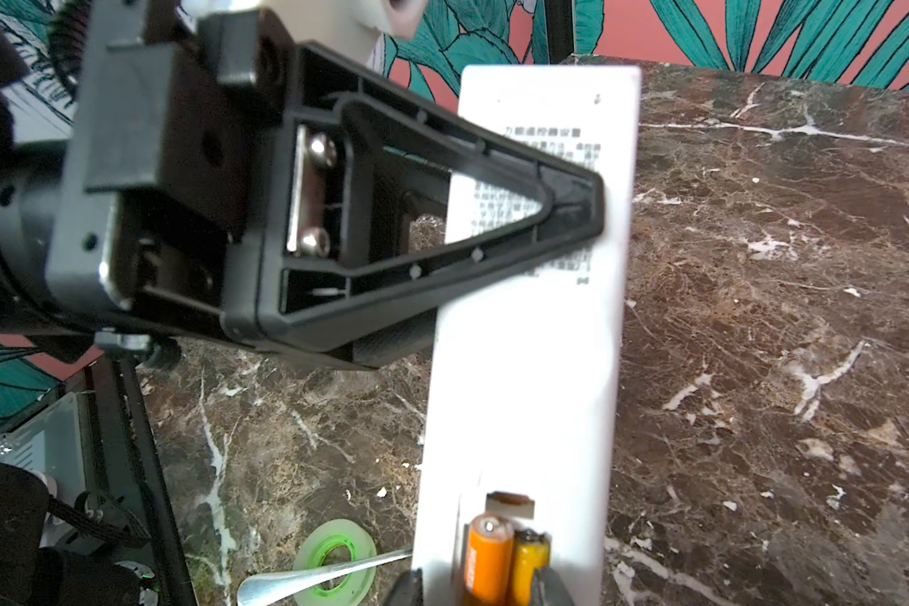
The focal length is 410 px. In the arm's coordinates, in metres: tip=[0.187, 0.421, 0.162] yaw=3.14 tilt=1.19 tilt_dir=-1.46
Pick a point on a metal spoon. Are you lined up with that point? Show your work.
Metal spoon: at (326, 575)
Going straight down, the gripper lands at: (469, 590)
Error right in the picture ≈ -0.123 m
Error up in the picture ≈ 0.043 m
Picture right, in the arm's axes = (cos(yaw), sin(yaw)) = (cos(3.14), sin(3.14)) = (-1.000, 0.002)
Picture up, in the arm's axes = (-sin(yaw), cos(yaw)) = (-0.002, -1.000)
Move = error right · picture right + error up · picture up = -0.123 · (-1.000, 0.002) + 0.043 · (-0.002, -1.000) = (0.123, -0.043) m
Target = tip + move = (0.187, 0.421) + (0.123, -0.043) = (0.310, 0.378) m
Distance to move = √(0.123² + (-0.043)²) = 0.130 m
Lined up (within 0.02 m)? 0.130 ≥ 0.02, so no
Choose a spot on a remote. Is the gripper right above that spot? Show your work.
Remote: at (526, 391)
Going straight down, the gripper lands at: (469, 590)
Error right in the picture ≈ 0.020 m
Error up in the picture ≈ 0.037 m
Picture right, in the arm's axes = (cos(yaw), sin(yaw)) = (cos(3.14), sin(3.14)) = (-1.000, 0.002)
Picture up, in the arm's axes = (-sin(yaw), cos(yaw)) = (-0.002, -1.000)
Move = error right · picture right + error up · picture up = 0.020 · (-1.000, 0.002) + 0.037 · (-0.002, -1.000) = (-0.020, -0.037) m
Target = tip + move = (0.187, 0.421) + (-0.020, -0.037) = (0.167, 0.384) m
Distance to move = √((-0.020)² + (-0.037)²) = 0.042 m
Lined up (within 0.02 m)? 0.042 ≥ 0.02, so no
